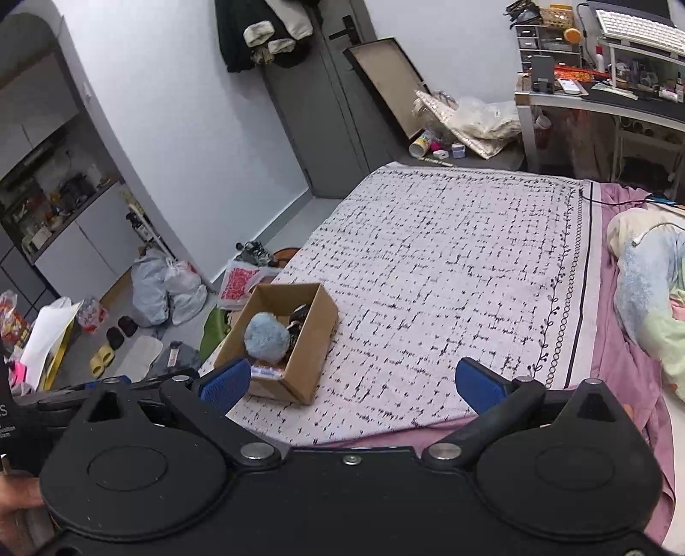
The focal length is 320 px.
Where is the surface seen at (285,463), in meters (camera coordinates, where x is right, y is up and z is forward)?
(-0.013, -0.035, 0.054)

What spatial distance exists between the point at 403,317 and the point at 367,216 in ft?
1.177

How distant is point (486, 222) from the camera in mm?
653

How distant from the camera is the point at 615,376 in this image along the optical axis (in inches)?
12.42

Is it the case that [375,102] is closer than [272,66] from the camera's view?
Yes

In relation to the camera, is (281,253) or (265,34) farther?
(281,253)

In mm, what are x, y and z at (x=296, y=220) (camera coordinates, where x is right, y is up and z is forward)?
(-337, 372, 1903)

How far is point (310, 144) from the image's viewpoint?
5.745 ft

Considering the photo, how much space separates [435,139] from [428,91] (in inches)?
12.12

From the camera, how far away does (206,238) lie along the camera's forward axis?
1508mm

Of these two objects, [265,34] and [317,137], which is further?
[317,137]

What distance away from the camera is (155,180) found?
1212mm

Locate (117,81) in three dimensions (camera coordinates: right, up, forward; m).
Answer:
(-1.028, 0.876, 0.896)

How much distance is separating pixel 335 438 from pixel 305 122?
1689 millimetres

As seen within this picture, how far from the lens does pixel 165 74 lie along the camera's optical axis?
1.064 meters

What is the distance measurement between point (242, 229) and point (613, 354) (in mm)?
1707

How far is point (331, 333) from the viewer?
1.944 ft

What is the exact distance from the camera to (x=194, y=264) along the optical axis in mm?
1499

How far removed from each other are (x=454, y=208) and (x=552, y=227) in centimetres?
24.1

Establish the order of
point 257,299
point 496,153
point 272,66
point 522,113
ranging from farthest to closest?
point 272,66 > point 496,153 > point 522,113 > point 257,299

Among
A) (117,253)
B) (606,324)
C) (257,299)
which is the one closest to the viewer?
(606,324)

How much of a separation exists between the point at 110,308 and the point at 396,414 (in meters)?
2.425

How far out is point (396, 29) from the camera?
1005mm
